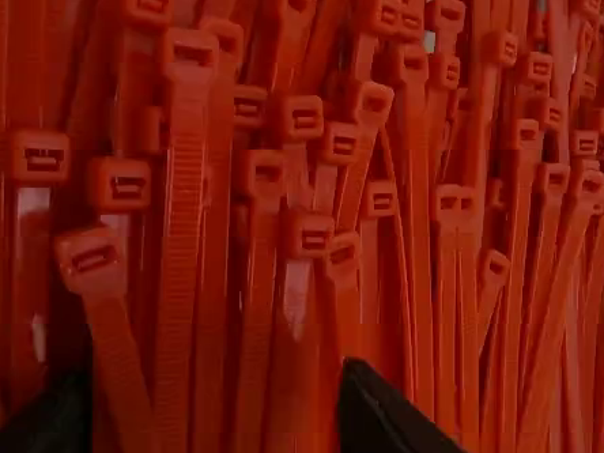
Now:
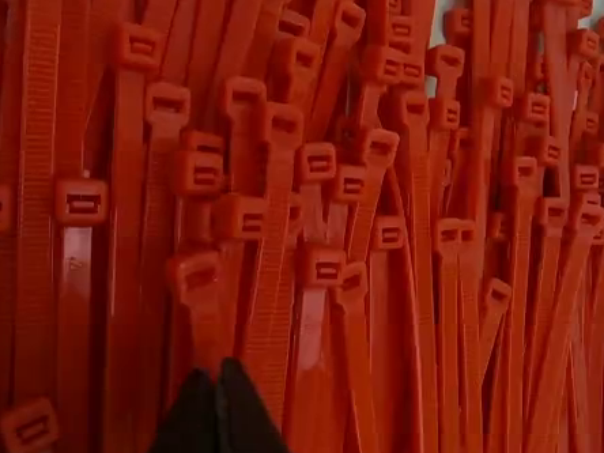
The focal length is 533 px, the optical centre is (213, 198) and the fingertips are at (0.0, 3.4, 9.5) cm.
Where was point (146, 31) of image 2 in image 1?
out of view
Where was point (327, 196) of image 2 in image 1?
[314, 156]
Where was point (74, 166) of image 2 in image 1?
[31, 116]
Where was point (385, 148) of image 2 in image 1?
[379, 105]
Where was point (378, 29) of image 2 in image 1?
out of view
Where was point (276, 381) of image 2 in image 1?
[257, 361]
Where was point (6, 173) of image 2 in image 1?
out of view
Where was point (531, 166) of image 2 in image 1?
[533, 130]
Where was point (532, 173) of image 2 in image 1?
[534, 137]
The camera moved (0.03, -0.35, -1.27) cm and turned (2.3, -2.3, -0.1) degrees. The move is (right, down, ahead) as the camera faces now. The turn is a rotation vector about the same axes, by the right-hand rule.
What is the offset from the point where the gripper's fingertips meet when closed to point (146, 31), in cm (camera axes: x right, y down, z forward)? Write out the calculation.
Match in image 1: out of view, so can't triangulate
Depth by eye ≈ 10.0 cm
Right of the camera = (x - centre x) * depth / focal length = (146 - 213) * 10.0 / 533 = -1.3 cm
Down from the camera = (y - centre y) * depth / focal length = (31 - 198) * 10.0 / 533 = -3.1 cm
From the fingertips = (right, down, depth) - fingertips = (-1.3, -3.1, 10.0) - (0.0, 3.4, 9.5) = (-1.3, -6.5, 0.5) cm
Between the fingers? no
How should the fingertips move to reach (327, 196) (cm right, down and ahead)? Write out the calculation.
Match in image 1: (314, 156)
Lens distortion: small
Corrected for the turn = (314, 156) rotated by (-2.3, 2.3, 0.1) degrees = (336, 177)
Parallax in y = 177 - 196 = -19 px
Pixels from centre = 177 - 198 = -21 px
Depth = (focal length * move down - pixels from centre * move ahead) / parallax = (533 * (-0.35) - (-21) * (-1.27)) / (-19) = (-186.55 - 26.67) / (-19) = -213.22 / (-19) = 11.2 cm
Right of the camera = (x - centre x) * depth / focal length = (327 - 213) * 11.2 / 533 = 2.4 cm
Down from the camera = (y - centre y) * depth / focal length = (196 - 198) * 11.2 / 533 = 0.0 cm
From the fingertips = (right, down, depth) - fingertips = (2.4, 0.0, 11.2) - (0.0, 3.4, 9.5) = (2.4, -3.4, 1.7) cm
Between the fingers? no
